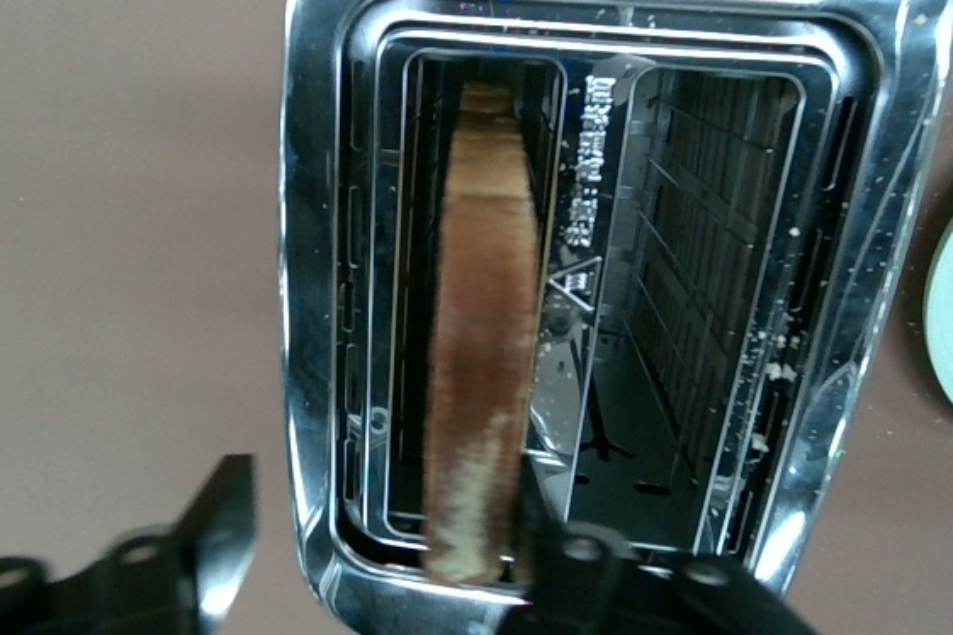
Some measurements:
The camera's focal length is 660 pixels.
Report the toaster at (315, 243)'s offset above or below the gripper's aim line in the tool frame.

Go 0.059 m up.

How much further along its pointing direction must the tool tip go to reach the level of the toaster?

The toaster: 0.009 m.

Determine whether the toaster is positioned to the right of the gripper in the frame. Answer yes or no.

No.

